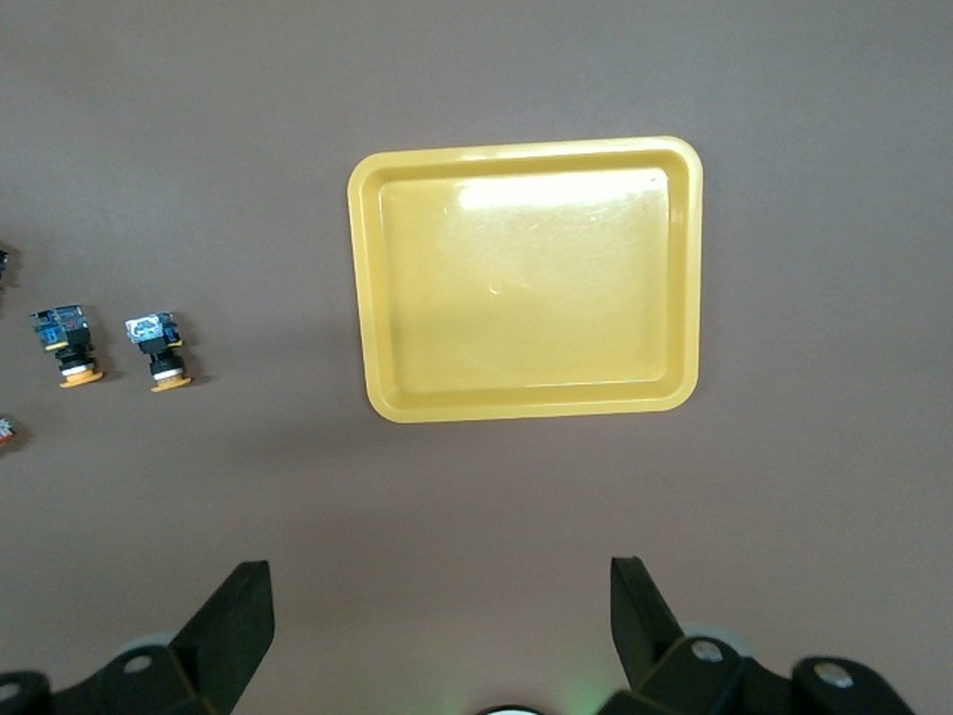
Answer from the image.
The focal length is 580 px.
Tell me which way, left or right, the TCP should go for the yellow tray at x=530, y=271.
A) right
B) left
A
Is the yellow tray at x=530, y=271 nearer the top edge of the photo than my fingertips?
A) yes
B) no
A
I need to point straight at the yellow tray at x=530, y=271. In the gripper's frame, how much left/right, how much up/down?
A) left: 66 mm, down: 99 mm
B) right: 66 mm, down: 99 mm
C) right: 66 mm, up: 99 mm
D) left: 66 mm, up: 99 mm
C
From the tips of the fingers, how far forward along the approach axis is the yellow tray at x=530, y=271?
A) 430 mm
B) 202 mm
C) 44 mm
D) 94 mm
A
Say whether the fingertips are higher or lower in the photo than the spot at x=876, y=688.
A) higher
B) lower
A
